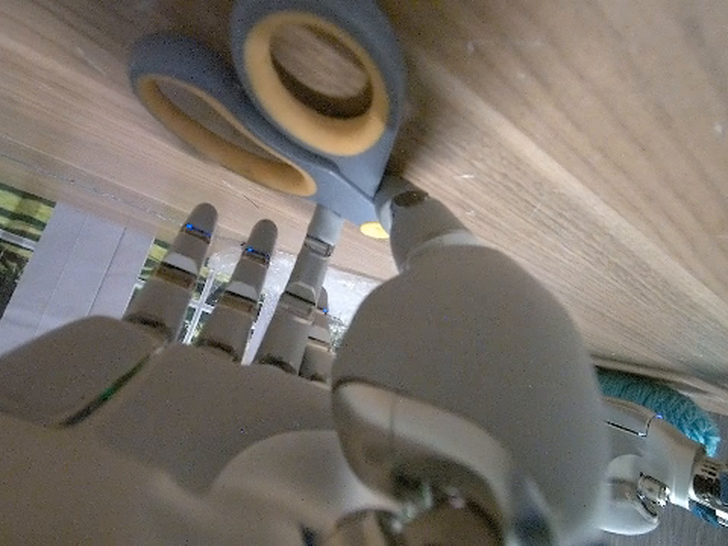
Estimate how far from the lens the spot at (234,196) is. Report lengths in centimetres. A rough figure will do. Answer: 22 cm
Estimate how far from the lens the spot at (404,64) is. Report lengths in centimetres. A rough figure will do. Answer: 9 cm
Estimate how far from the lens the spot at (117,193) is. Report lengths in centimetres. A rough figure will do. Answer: 31 cm
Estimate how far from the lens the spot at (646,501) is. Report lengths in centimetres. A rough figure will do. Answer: 42 cm
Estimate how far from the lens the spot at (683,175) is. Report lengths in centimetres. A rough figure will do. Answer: 11 cm
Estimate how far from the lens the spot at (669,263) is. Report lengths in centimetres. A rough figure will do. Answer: 16 cm
